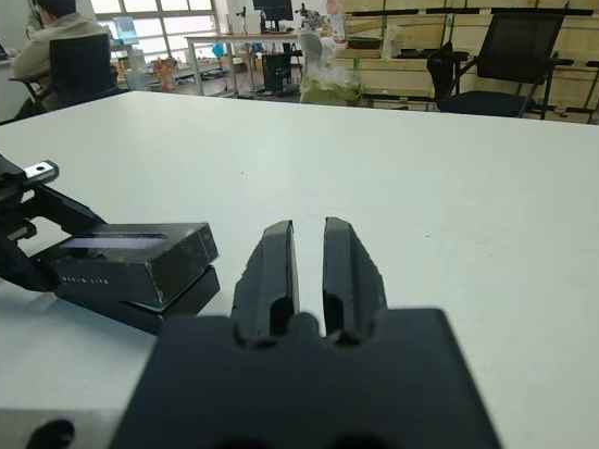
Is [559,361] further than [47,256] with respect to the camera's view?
No

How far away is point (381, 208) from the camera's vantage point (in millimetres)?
312

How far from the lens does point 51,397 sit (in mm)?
163

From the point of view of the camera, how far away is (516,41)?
5.989 feet

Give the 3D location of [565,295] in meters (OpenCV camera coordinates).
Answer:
(0.172, 0.045, 0.198)

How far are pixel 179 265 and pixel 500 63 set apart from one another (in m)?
2.342

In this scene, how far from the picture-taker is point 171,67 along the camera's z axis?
3850 millimetres

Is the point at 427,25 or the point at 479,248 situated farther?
the point at 427,25

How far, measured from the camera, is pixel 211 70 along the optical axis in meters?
4.139

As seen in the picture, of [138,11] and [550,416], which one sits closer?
[550,416]

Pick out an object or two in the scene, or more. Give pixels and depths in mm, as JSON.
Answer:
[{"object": "black office chair", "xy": [497, 54], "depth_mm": 1908}, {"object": "seated person", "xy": [42, 44], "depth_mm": 1744}]

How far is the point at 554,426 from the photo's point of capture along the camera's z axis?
131mm

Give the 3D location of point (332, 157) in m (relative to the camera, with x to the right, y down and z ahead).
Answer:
(0.044, -0.091, 0.441)

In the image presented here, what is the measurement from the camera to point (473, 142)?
18.35 inches

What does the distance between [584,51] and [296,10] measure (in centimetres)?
272.1

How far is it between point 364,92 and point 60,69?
6.262 feet

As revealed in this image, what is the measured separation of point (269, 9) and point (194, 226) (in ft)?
12.376

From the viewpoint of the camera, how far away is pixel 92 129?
2.075ft
